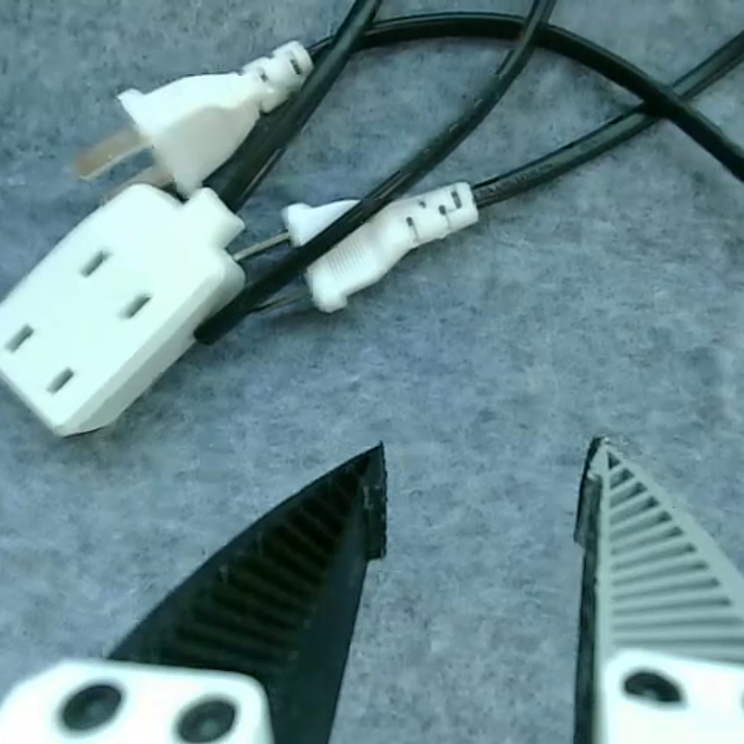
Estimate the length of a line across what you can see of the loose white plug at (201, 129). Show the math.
Actual span ≈ 4.9 cm
Opposite edges: (77, 166), (274, 108)
Span in pixels = √((274 − 77)² + (166 − 108)²) = 205 px
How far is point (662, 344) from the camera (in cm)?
16.7
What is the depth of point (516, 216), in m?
0.166
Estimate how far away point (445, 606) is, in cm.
16.9
